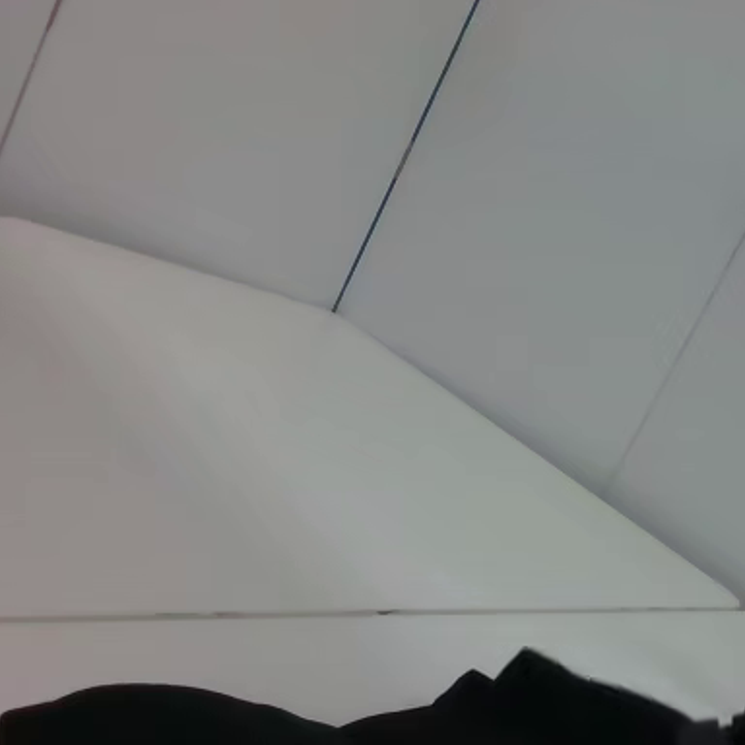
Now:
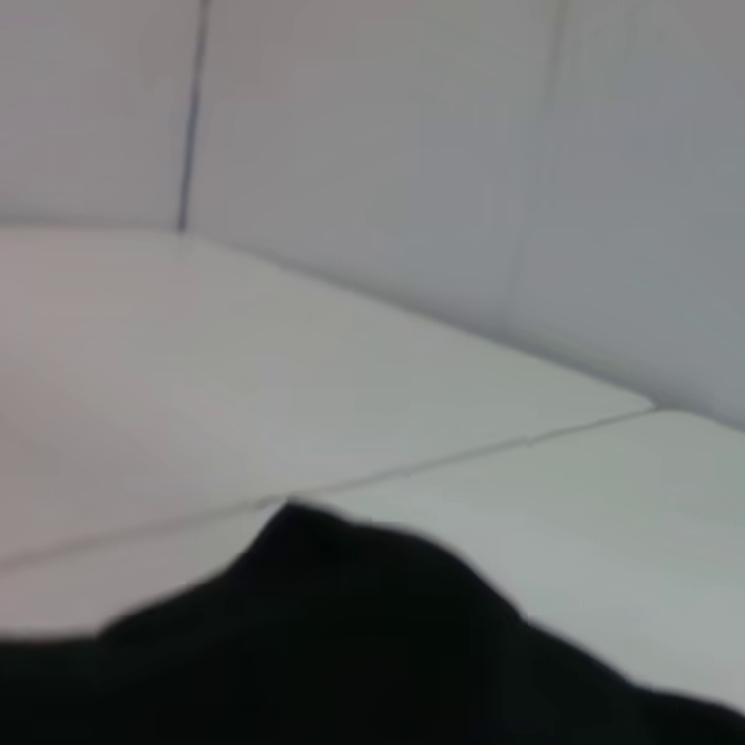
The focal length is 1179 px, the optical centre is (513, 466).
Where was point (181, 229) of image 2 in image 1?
[333, 311]
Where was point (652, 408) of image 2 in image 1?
[737, 607]
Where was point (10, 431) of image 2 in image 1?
[170, 479]
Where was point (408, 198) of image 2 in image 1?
[554, 344]
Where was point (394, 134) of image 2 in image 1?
[558, 283]
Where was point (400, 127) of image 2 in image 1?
[566, 278]
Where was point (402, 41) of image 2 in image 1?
[591, 204]
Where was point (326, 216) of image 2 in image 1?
[472, 338]
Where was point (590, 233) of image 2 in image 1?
[719, 425]
